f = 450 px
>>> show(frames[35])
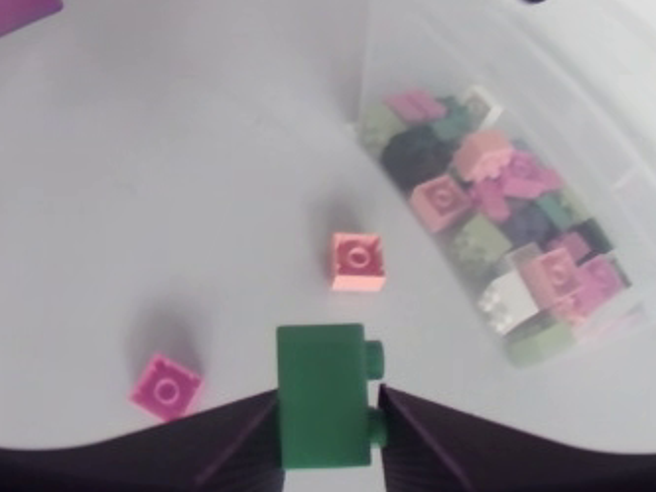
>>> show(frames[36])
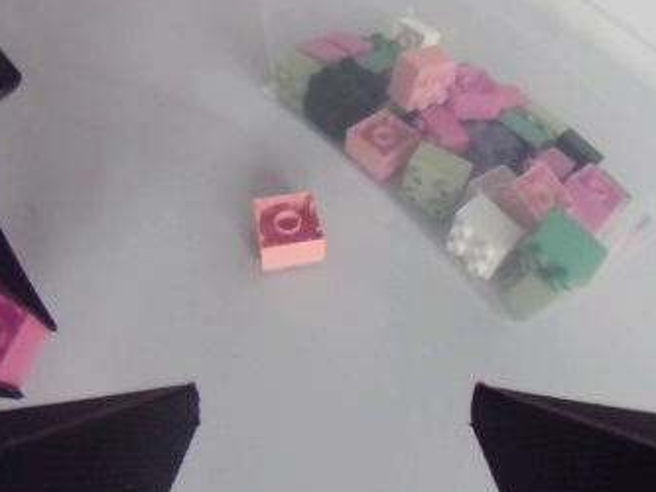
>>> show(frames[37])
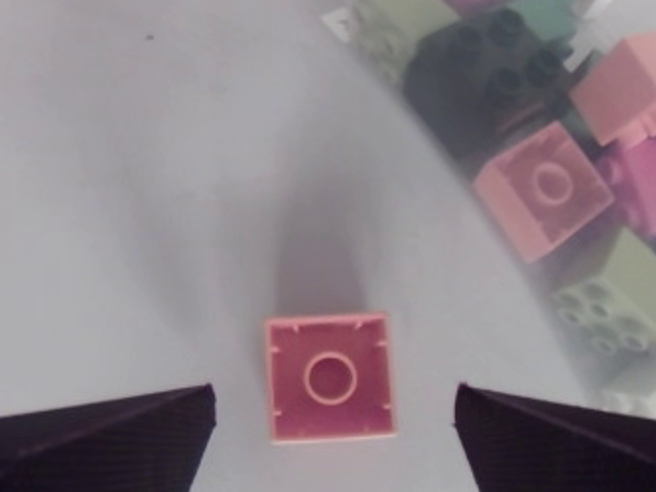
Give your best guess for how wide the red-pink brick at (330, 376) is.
~1.2 inches.
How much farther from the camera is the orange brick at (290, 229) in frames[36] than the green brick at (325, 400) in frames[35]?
4.9 inches.
